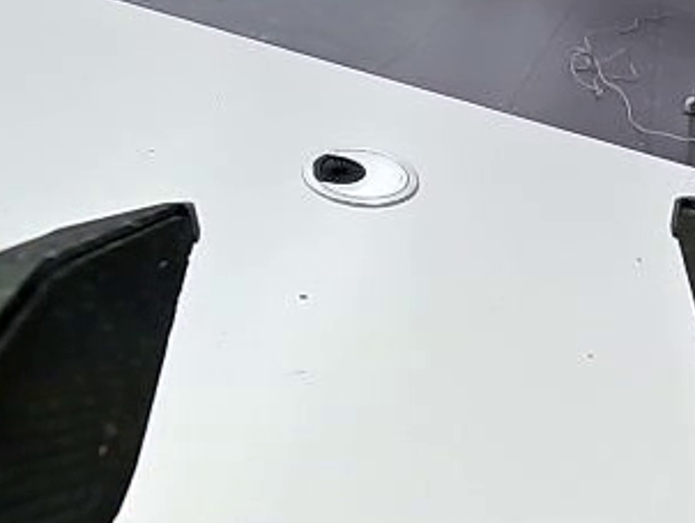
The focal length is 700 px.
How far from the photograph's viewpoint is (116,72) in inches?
16.92

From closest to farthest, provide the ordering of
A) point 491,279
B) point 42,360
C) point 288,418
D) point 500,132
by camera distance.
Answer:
point 42,360
point 288,418
point 491,279
point 500,132

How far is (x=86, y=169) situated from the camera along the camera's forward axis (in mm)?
340

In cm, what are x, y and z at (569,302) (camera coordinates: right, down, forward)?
(9.6, 1.8, 29.6)

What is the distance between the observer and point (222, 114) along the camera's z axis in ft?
1.313

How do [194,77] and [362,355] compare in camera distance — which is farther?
[194,77]

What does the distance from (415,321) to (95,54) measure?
29.8 cm

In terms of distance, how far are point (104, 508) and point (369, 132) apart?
340 mm

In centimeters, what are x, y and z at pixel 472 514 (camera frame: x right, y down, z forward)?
(3.7, 7.3, 21.1)

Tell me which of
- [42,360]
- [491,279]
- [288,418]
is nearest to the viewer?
[42,360]

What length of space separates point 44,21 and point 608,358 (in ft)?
1.393

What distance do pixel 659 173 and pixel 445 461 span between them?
0.262 m

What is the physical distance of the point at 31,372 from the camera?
0.224 ft

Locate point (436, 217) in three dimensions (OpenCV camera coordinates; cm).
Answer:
(4.4, -2.2, 33.9)

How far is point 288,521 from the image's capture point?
20.6 centimetres

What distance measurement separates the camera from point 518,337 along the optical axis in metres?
0.275

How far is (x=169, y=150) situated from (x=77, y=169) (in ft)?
0.146

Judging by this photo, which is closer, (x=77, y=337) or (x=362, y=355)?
(x=77, y=337)

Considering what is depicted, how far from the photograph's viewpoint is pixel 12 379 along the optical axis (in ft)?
0.216

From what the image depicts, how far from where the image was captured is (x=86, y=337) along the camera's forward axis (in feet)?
0.251

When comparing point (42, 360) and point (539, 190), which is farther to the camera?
point (539, 190)

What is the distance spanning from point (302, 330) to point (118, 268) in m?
0.186

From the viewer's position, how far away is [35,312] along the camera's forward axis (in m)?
0.068
